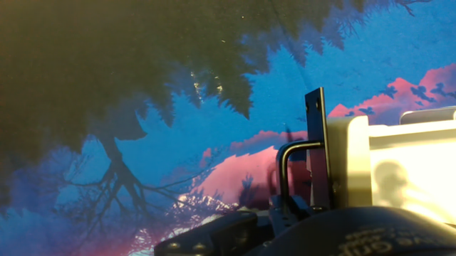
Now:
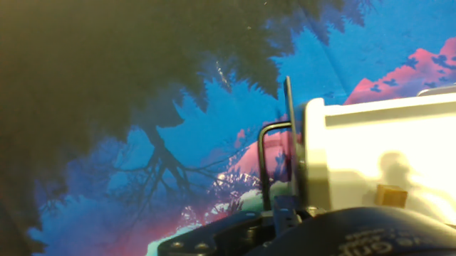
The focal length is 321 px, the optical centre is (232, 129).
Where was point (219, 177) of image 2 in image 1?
[180, 198]
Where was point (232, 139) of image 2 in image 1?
[197, 157]
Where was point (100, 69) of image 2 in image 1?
[58, 71]
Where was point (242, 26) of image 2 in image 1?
[216, 39]
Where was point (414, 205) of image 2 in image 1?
hidden
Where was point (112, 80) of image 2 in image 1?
[71, 85]
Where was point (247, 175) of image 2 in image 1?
[211, 198]
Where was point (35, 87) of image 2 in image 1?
out of view
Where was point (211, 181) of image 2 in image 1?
[171, 203]
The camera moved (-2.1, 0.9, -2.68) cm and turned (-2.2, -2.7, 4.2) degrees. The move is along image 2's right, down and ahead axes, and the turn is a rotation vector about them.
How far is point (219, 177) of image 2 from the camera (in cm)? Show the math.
In image 1: (180, 198)
Lens distortion: small
With the camera's turn undone = (180, 198) rotated by (2.2, 2.7, -4.2) degrees = (200, 188)
Parallax in x = 200 - 219 = -19 px
Pixels from centre = 200 - 232 = -32 px
Depth = (focal length * move right - pixels from centre * move ahead) / parallax = (321 * (-2.1) - (-32) * (-2.68)) / (-19) = (-674.1 - 85.76) / (-19) = -759.86 / (-19) = 40.0 cm
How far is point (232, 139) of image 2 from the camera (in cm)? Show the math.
In image 1: (197, 157)
Lens distortion: small
With the camera's turn undone = (197, 157) rotated by (2.2, 2.7, -4.2) degrees = (214, 146)
Parallax in x = 214 - 232 = -18 px
Pixels from centre = 214 - 232 = -18 px
Depth = (focal length * move right - pixels from centre * move ahead) / parallax = (321 * (-2.1) - (-18) * (-2.68)) / (-18) = (-674.1 - 48.24) / (-18) = -722.34 / (-18) = 40.1 cm
